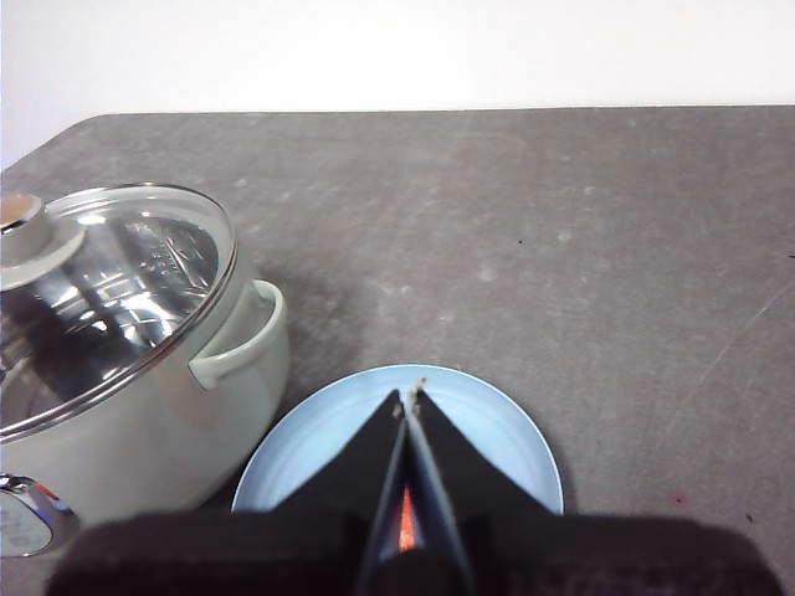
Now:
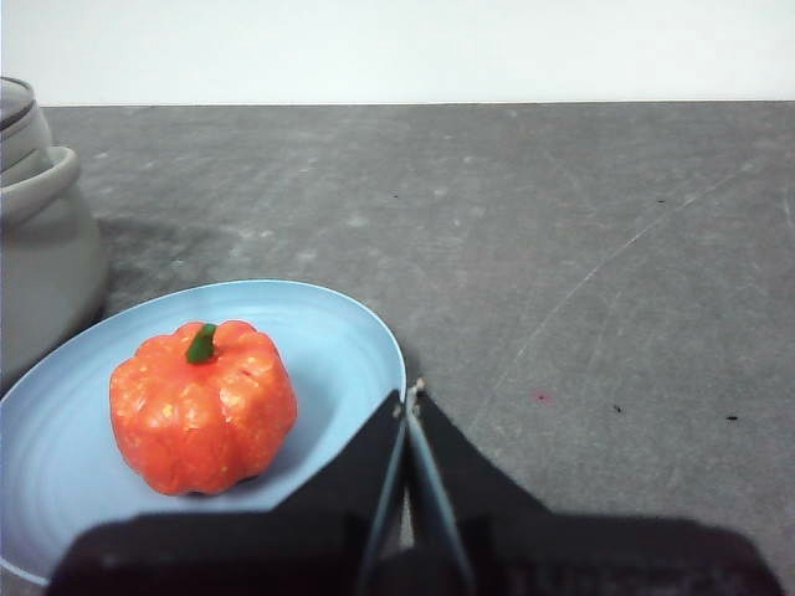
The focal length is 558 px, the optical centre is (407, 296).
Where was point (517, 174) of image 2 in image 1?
[641, 213]
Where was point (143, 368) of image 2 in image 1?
hidden
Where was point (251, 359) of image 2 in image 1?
hidden
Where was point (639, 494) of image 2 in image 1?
out of view
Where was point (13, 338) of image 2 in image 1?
[241, 437]
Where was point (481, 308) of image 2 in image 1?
[616, 391]
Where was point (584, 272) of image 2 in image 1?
[715, 351]
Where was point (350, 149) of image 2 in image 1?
[469, 175]
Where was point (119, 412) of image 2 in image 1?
hidden
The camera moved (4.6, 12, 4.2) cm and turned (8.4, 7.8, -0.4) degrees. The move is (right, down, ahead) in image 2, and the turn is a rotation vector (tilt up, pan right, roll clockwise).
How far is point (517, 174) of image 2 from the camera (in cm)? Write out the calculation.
Same point in image 1: (641, 213)
Lens distortion: small
Without the rotation = (641, 213) rotated by (-8.4, -7.8, 0.4) degrees = (554, 299)
Shift in y = 299 - 174 = 125 px
Pixels from centre = 299 - 296 = 3 px
Depth = (focal length * move down - pixels from centre * move ahead) / shift = (558 * 12 - 3 * 4.2) / 125 = (6696 - 12.6) / 125 = 6683.4 / 125 = 53.5 cm
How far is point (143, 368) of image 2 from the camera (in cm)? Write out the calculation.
Same point in image 1: hidden, so can't triangulate
Depth by eye: about 24.5 cm
